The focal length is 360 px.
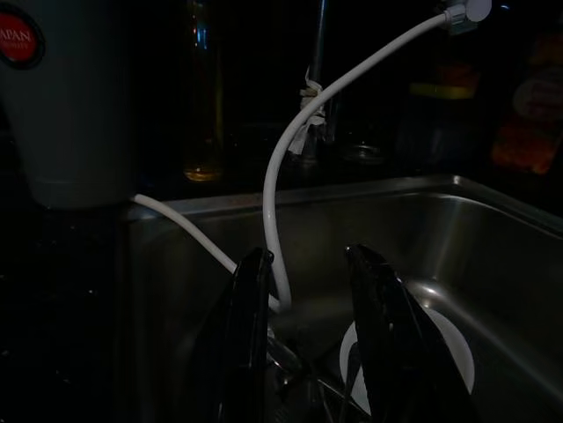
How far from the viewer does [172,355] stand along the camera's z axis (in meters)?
0.426

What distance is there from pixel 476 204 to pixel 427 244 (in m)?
0.094

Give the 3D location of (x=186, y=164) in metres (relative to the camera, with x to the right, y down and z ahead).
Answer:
(-0.122, -0.059, 0.458)

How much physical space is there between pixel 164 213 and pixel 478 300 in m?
0.473

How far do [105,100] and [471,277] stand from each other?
544 millimetres

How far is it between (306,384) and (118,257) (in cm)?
29.3

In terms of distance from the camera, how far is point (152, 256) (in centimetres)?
37.7

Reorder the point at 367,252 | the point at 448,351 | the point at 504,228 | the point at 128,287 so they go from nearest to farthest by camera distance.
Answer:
1. the point at 448,351
2. the point at 367,252
3. the point at 128,287
4. the point at 504,228

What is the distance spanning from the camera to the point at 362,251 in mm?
97

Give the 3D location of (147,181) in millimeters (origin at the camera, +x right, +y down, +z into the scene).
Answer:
(-167, -35, 444)

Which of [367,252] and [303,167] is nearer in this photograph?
[367,252]

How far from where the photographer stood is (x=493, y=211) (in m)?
0.521

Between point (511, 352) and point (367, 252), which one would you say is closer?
point (367, 252)

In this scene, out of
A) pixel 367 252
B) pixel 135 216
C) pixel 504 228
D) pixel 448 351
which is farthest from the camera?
pixel 504 228

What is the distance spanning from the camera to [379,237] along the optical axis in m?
0.545

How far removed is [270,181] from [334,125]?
18.4 cm

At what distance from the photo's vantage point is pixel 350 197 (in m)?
0.507

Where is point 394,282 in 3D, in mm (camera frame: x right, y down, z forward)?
(26, 17, 85)

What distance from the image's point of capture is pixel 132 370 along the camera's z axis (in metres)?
0.226

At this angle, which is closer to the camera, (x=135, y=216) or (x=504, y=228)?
(x=135, y=216)

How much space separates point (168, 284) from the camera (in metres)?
0.397

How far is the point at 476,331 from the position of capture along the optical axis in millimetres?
529

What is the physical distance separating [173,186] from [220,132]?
8.9 cm
